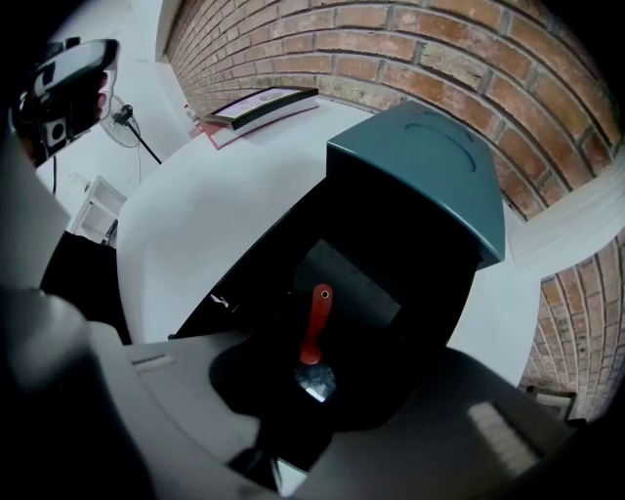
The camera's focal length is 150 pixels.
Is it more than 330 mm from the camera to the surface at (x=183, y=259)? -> No.
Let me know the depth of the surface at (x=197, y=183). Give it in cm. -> 18.5 cm.
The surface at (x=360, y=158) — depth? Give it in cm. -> 8.8 cm.
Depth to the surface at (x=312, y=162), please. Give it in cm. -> 18.6 cm.
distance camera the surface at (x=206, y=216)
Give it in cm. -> 15.8 cm.
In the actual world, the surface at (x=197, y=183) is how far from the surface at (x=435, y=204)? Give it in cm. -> 29.1 cm.
